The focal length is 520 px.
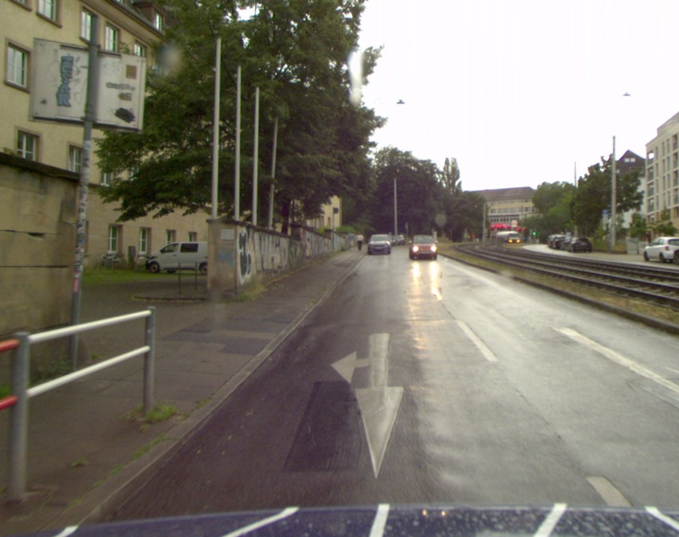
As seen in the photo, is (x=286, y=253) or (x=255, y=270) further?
(x=286, y=253)

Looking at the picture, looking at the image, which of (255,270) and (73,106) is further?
(255,270)

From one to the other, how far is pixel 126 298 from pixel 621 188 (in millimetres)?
45068

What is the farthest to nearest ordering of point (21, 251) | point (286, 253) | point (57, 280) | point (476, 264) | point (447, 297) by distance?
1. point (476, 264)
2. point (286, 253)
3. point (447, 297)
4. point (57, 280)
5. point (21, 251)

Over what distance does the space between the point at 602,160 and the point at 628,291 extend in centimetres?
3915

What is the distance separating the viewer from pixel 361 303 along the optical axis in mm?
13376

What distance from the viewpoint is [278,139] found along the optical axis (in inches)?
810

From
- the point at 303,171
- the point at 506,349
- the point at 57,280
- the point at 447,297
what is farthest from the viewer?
the point at 303,171

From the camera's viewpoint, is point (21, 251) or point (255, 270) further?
point (255, 270)

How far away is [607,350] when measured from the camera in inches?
278

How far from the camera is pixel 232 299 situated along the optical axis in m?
12.3

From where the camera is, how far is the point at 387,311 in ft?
37.6

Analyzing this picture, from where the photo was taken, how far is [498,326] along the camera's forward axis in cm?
912

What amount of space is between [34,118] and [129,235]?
1109 inches

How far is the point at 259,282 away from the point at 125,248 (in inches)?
798

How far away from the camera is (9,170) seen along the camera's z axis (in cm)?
535

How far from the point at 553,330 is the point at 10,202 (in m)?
7.73

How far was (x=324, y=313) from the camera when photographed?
37.9 feet

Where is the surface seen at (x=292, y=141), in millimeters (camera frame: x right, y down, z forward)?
(-1689, -4877, 20018)

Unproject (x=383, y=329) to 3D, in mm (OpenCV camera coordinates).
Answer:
(838, 1093, 9437)

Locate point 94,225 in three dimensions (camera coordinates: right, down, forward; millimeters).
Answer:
(-13109, -2410, 29633)

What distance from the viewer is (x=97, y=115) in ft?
19.2

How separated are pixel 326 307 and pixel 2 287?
8.03 m
